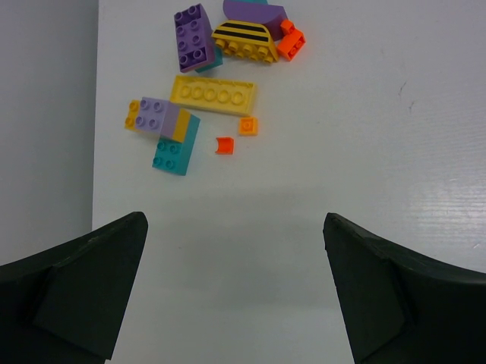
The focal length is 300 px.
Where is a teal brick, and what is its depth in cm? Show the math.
Location: (177, 148)
Endpoints: (161, 138), (193, 147)
Size in pixels = √((193 - 161)² + (147 - 138)²) = 33 px
True size ≈ 3.4 cm
Distance from the camera = focal length × true size / size in pixels = 300 × 3.4 / 33 = 30.9 cm
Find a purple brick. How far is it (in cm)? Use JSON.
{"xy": [193, 35], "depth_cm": 28.1}
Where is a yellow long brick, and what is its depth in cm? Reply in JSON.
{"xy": [213, 94], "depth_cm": 30.7}
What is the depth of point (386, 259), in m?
0.085
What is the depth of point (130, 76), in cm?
36.2
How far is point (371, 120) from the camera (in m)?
0.254
